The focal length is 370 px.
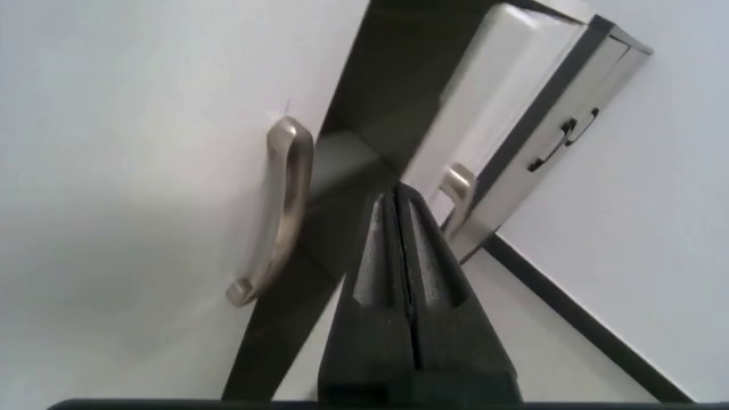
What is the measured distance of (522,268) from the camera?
1.131m

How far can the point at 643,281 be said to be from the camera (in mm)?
912

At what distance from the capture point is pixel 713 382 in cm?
86.5

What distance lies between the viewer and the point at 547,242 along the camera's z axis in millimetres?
1092

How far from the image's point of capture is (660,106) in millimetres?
812

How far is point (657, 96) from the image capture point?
808 mm
